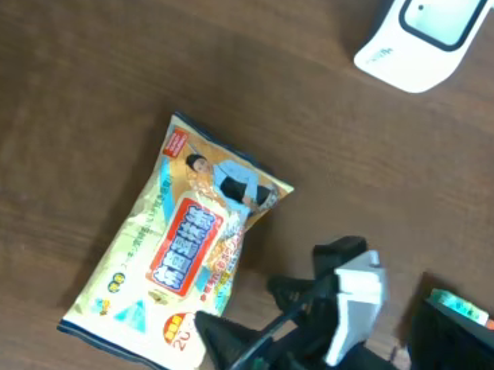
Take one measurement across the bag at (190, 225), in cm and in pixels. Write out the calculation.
Physical size: about 21.3 cm
Edges: (126, 358), (228, 148)
Size in pixels = sqrt((228 - 126)^2 + (358 - 148)^2) = 233 px
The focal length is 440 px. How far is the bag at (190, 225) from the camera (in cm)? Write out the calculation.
Depth = focal length * physical size / size in pixels = 440 * 21.3 / 233 = 40.2 cm
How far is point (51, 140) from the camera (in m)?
0.42
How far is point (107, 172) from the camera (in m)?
0.43
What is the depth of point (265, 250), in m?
0.45
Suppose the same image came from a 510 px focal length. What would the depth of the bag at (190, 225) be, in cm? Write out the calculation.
Depth = focal length * physical size / size in pixels = 510 * 21.3 / 233 = 46.6 cm
